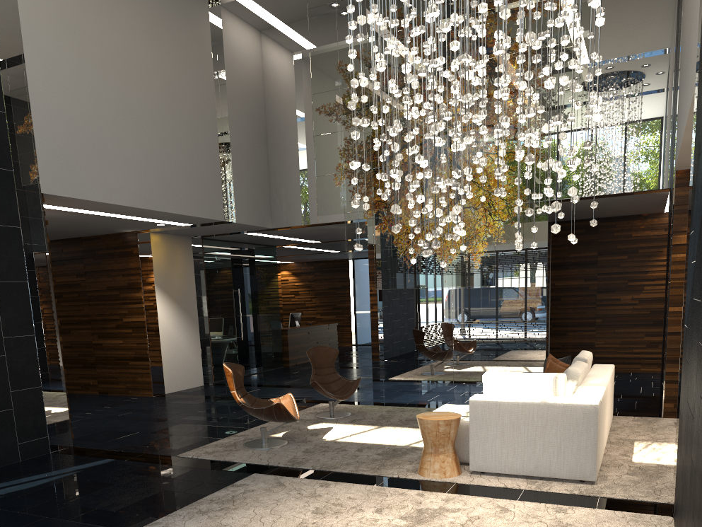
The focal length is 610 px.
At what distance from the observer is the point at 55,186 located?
7085mm

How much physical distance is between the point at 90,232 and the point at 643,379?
960 cm

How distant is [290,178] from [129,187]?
3.34 metres

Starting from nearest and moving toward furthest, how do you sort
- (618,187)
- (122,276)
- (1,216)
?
(1,216) → (618,187) → (122,276)

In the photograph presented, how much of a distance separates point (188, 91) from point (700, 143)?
7386 millimetres

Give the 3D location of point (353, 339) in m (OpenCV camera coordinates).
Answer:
(0.09, 2.46, 20.12)

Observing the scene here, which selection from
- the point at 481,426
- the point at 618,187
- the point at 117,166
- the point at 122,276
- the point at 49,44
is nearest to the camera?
the point at 481,426

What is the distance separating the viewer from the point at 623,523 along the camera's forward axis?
12.4 ft

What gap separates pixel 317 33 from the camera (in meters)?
10.7

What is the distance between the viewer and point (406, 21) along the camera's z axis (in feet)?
10.0

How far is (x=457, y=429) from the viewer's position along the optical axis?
505 centimetres

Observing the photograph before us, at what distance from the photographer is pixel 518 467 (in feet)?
15.9

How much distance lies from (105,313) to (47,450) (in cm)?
464

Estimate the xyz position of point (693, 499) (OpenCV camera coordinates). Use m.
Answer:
(1.55, 1.05, 2.59)

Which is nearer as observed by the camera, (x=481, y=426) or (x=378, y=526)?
(x=378, y=526)

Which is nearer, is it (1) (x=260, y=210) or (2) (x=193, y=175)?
(2) (x=193, y=175)

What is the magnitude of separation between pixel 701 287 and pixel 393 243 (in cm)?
629

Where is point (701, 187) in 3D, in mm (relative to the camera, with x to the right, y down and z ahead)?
(1764, -365, 3240)

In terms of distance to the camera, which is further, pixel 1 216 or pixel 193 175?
pixel 193 175

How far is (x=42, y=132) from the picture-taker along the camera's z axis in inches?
277

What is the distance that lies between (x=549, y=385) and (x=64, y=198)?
5686 millimetres

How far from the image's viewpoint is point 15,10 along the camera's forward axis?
698 cm

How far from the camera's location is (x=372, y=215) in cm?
922
